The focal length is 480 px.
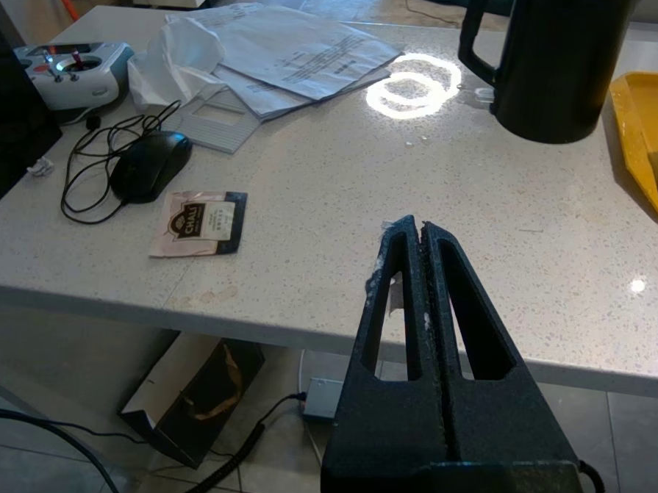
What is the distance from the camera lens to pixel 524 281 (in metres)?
0.45

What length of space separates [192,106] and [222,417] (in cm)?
78.6

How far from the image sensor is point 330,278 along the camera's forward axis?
1.541 ft

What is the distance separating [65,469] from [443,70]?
4.056ft

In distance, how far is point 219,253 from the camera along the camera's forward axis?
50.0cm

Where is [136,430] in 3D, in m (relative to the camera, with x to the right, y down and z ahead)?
(-0.417, 0.400, 1.072)

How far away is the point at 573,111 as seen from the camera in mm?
544

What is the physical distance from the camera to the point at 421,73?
70.2cm

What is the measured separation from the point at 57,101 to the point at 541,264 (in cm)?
61.2

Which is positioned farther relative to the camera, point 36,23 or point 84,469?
point 36,23

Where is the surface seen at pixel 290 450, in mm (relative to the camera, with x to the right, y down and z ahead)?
(-93, 492, 1157)

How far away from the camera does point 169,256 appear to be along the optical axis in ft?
1.65

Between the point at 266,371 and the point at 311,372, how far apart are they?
0.12 m

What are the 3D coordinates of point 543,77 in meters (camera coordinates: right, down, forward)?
(0.245, -0.193, 0.527)

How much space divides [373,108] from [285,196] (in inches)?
7.81

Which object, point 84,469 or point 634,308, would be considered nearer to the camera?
point 634,308

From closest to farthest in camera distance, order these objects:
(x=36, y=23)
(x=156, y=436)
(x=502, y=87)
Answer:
(x=502, y=87)
(x=156, y=436)
(x=36, y=23)

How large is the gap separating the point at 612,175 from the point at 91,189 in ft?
1.98

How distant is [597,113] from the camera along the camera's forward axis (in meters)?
0.56

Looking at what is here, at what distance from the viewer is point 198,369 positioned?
1057mm

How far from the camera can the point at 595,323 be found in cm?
40.9

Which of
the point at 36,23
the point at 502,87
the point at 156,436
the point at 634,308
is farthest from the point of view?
the point at 36,23
